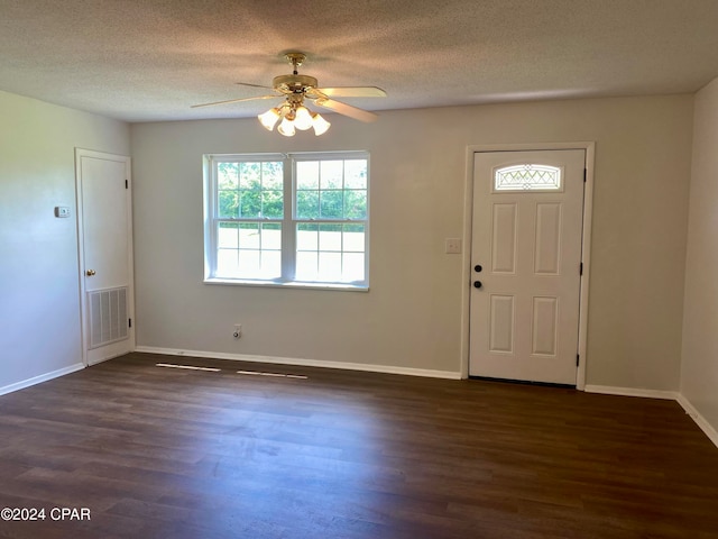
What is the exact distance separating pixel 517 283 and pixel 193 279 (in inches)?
125

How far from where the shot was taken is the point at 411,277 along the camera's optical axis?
4.34 m

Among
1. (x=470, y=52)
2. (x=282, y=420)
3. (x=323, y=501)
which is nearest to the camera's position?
(x=323, y=501)

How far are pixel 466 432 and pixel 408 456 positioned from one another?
535 mm

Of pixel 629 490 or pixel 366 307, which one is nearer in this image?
pixel 629 490

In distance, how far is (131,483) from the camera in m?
2.52

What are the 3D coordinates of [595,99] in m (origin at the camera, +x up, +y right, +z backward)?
(1.37, 1.90, -3.82)

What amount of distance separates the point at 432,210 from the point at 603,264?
1.47 metres

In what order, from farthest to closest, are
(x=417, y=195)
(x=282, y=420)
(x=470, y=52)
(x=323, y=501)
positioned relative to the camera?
(x=417, y=195) > (x=282, y=420) > (x=470, y=52) > (x=323, y=501)

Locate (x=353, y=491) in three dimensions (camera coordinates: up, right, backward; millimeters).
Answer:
(-1149, -26, -2463)

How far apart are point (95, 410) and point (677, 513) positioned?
3676 mm

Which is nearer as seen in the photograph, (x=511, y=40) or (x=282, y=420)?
(x=511, y=40)

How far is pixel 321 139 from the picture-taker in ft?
14.7

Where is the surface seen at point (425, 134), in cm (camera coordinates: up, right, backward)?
(120, 59, -421)

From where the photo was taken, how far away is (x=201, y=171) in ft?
15.8

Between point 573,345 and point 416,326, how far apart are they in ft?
4.39

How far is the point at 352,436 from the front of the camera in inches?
122

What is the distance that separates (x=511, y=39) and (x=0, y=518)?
11.5 feet

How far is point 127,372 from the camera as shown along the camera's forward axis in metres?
4.38

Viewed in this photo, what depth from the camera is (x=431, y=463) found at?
109 inches

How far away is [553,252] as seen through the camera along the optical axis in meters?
4.01

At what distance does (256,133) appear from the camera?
4.63 meters

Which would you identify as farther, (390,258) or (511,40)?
(390,258)
